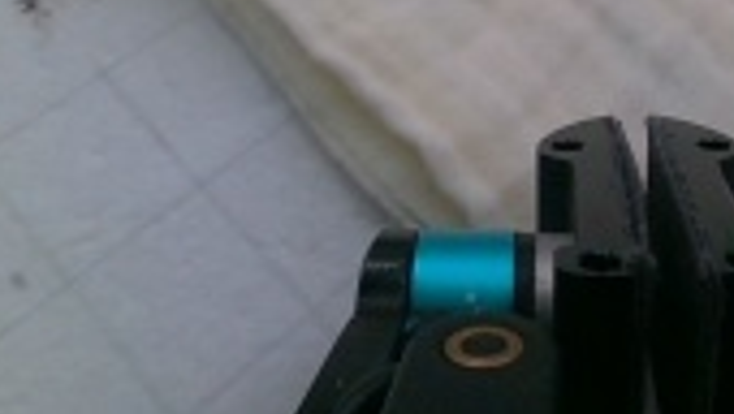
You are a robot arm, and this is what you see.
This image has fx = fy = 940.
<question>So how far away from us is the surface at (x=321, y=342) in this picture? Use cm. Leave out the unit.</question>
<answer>11.2</answer>
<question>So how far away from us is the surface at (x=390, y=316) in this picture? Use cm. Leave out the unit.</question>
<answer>8.4</answer>
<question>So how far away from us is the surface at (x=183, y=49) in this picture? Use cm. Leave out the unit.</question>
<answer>13.5</answer>
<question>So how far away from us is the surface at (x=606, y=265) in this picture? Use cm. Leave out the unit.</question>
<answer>7.7</answer>
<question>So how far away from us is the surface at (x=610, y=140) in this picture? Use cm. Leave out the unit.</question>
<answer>9.4</answer>
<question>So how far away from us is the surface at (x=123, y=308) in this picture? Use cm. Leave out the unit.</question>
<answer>11.8</answer>
